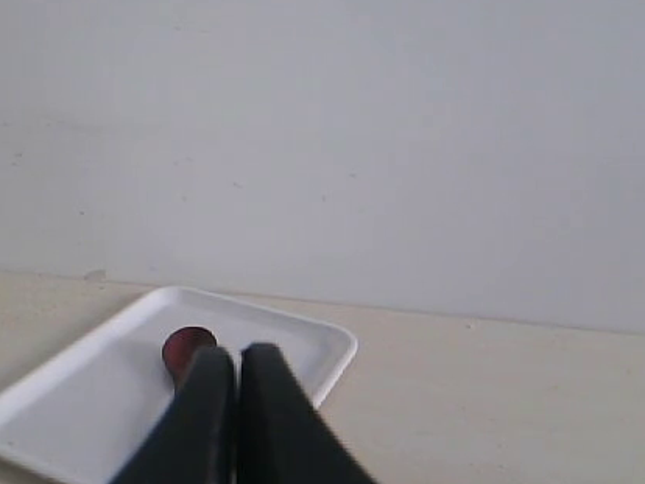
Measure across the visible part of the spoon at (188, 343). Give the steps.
Real size ~ 4.4 cm
Opposite edges: (166, 368), (203, 328)
Size in the image = sqrt((203 - 166)**2 + (368 - 328)**2) = 54 px
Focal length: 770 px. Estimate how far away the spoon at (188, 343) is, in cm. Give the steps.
Distance = focal length * real size / size in the image = 770 * 4.4 / 54 = 62.7 cm
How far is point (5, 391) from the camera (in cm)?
53.5
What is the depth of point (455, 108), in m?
0.628
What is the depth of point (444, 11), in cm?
60.2
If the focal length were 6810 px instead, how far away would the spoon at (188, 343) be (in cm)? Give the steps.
Distance = focal length * real size / size in the image = 6810 * 4.4 / 54 = 554.9 cm
